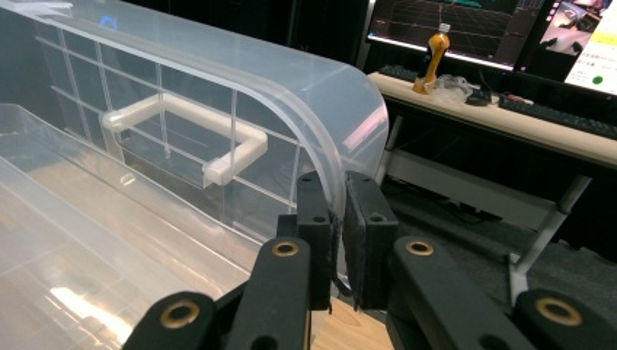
Question: How far into the scene is the surface at (451, 115), counting from the camera? (in m) Number only.
Answer: 0.91

Question: Say whether the surface at (574, 96) is located less than 0.5 m from the camera that shot this. Yes or no?
Answer: No.

Question: Nearer to camera: the surface at (552, 204), or the surface at (457, 210)?
Answer: surface at (552, 204)

Question: Along the camera's optical axis, how much farther is the surface at (411, 190) than the surface at (478, 89)? (in m) Number only.
Answer: 0.79

Question: What's the distance from my viewpoint to the surface at (414, 172)? (in m) Number only.
Answer: 1.56

Question: I'm wondering how far the surface at (414, 172) is from the surface at (457, 210). (in m) Number only.
Answer: 0.52

